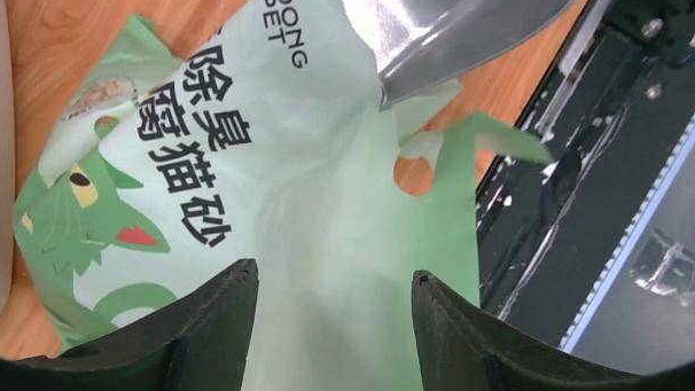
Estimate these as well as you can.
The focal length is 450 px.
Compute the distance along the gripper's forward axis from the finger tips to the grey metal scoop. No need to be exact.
11 centimetres
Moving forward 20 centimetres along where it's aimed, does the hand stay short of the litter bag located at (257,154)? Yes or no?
no
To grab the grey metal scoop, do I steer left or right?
right
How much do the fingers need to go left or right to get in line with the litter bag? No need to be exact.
left: 4 centimetres
